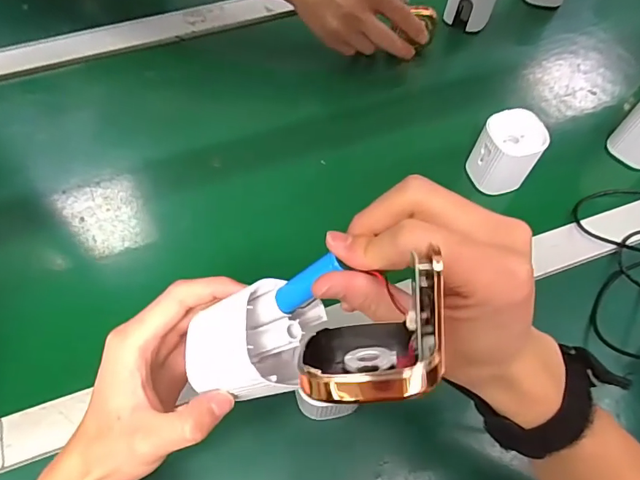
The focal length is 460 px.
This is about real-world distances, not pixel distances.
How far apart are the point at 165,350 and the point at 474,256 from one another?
0.610 ft

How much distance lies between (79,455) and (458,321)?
0.693 ft

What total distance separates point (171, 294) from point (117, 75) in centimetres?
42.8

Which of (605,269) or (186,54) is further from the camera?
(186,54)

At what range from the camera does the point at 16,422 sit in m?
0.357

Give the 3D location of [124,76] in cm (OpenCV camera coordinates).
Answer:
(-23.6, -19.3, 57.1)

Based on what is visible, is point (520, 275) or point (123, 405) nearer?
point (520, 275)

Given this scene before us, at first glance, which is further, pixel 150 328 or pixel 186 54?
pixel 186 54

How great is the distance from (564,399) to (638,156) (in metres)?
0.403

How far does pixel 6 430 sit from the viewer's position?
353 millimetres

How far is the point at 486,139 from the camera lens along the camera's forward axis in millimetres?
472

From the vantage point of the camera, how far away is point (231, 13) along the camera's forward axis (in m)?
0.633

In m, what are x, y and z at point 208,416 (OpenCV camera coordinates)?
(-0.056, 0.089, 0.219)

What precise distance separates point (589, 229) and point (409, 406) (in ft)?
0.882

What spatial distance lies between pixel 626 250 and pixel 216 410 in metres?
0.426

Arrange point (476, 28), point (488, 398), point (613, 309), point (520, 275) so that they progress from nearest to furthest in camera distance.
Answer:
point (520, 275)
point (488, 398)
point (613, 309)
point (476, 28)

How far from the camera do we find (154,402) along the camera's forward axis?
9.30 inches

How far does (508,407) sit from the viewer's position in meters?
0.230

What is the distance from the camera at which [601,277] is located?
45.1cm

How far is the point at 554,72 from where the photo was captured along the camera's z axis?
2.036 ft

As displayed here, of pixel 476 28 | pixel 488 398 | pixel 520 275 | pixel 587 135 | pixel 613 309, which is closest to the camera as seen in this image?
pixel 520 275

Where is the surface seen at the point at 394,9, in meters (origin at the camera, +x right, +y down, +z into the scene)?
(0.080, -0.247, 0.532)

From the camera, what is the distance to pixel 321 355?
19.5 centimetres
